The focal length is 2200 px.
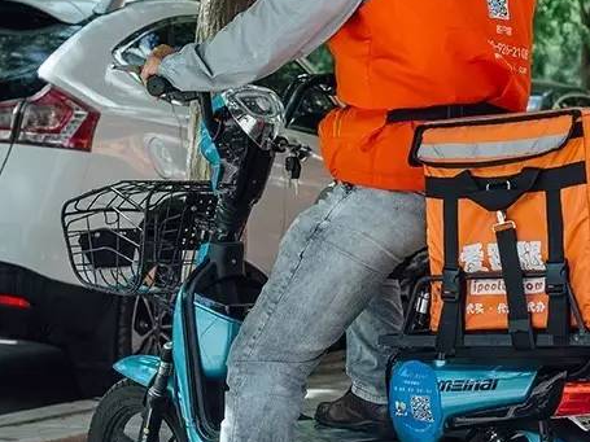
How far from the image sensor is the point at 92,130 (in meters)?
8.42

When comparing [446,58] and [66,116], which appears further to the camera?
[66,116]

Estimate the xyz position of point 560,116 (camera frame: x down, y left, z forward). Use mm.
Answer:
(-234, -594, 4907)

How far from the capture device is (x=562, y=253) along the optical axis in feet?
16.1

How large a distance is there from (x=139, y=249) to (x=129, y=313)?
2989 millimetres

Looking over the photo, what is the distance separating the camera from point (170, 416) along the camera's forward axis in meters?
5.82

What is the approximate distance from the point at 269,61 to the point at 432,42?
384 mm

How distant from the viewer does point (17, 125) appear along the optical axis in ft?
27.4

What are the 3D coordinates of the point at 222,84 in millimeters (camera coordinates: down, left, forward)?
(-323, 172, 5223)

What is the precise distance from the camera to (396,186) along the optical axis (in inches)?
202

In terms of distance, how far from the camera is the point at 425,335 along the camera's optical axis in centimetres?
514

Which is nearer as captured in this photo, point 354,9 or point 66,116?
point 354,9

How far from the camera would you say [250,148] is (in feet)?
18.0

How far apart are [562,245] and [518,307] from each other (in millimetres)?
173

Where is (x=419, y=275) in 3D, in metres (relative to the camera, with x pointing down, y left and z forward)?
(0.13, -0.30, 5.30)

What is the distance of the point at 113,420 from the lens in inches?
237

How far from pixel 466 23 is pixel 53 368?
230 inches

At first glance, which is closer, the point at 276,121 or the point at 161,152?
the point at 276,121

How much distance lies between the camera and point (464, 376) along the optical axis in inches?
201

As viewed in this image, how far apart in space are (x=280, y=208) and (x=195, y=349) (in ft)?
13.4

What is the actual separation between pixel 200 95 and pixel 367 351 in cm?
77
